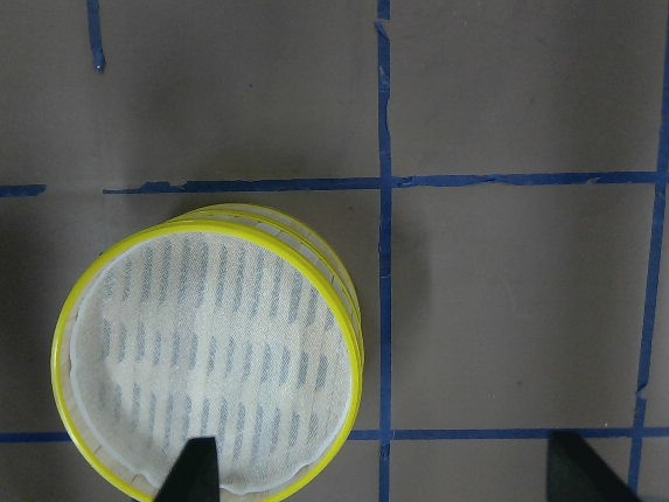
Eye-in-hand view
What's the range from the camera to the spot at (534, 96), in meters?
Looks like 0.454 meters.
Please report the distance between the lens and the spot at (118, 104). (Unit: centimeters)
Looks like 46.4 centimeters.
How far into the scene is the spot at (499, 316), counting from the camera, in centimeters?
Roughly 49.2 centimeters from the viewpoint.
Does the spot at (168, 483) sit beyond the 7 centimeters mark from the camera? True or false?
True
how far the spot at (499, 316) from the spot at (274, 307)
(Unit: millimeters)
It comes to 213 millimeters.
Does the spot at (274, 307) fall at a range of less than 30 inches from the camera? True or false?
True
